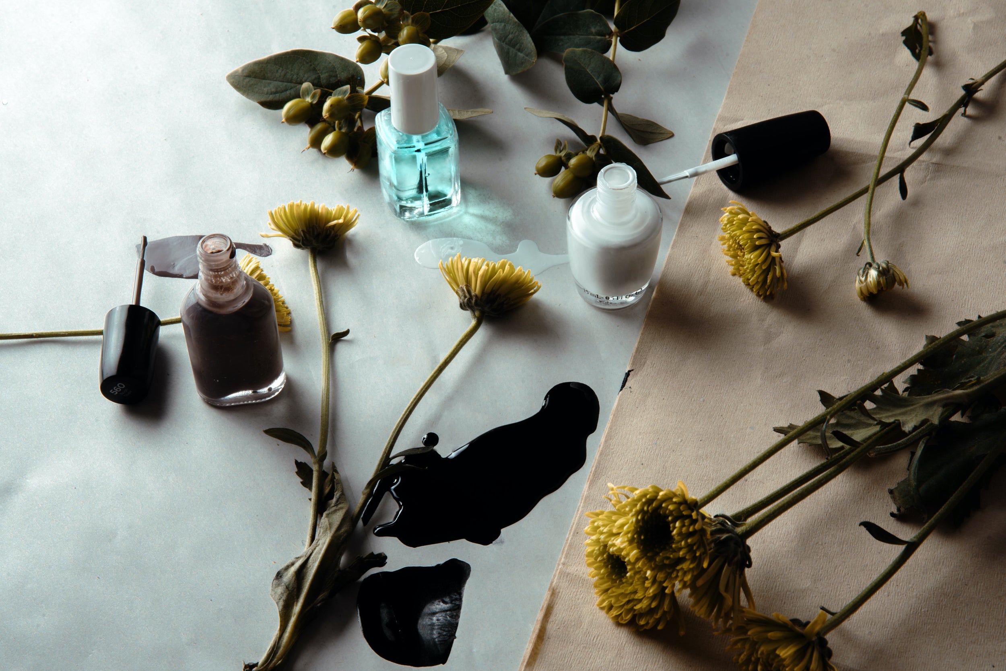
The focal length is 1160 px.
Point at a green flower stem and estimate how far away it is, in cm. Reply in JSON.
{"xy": [324, 400], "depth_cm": 39.4}
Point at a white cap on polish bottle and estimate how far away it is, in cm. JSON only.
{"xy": [413, 89], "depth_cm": 39.6}
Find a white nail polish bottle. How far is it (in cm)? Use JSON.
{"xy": [614, 239], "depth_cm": 39.9}
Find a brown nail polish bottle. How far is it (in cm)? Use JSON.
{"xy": [231, 330], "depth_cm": 37.0}
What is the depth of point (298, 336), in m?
0.42
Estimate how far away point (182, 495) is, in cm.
38.3
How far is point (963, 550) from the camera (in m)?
0.37
